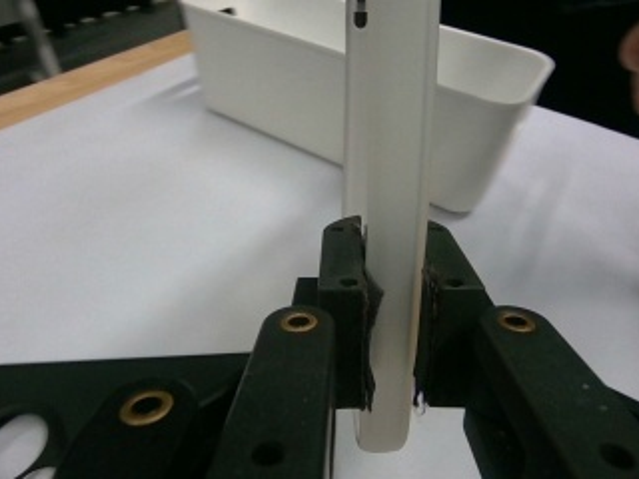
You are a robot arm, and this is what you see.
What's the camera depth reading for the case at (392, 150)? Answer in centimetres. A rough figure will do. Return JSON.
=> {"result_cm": 7}
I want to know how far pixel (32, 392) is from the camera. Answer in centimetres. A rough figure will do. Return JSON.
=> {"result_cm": 20}
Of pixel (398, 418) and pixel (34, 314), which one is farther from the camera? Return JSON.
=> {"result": "pixel (34, 314)"}
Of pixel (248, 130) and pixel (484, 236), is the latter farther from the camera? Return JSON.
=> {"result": false}
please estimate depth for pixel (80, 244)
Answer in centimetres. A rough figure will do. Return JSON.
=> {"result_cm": 28}
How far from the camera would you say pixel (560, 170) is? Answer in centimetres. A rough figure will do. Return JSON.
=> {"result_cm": 37}
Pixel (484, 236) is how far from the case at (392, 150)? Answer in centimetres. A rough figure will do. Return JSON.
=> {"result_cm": 26}
